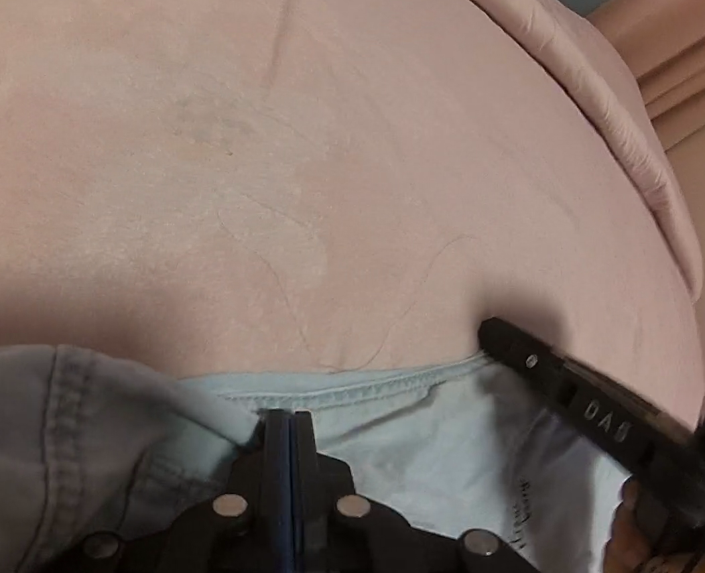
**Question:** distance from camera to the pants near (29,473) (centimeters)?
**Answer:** 6.0 cm

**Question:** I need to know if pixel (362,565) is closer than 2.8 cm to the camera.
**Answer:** no

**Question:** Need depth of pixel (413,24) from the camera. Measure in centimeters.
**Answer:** 26.9 cm

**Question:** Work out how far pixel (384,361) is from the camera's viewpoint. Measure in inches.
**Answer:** 5.2 in

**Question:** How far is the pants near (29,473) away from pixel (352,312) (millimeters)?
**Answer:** 103 mm

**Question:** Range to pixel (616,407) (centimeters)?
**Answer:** 11.5 cm

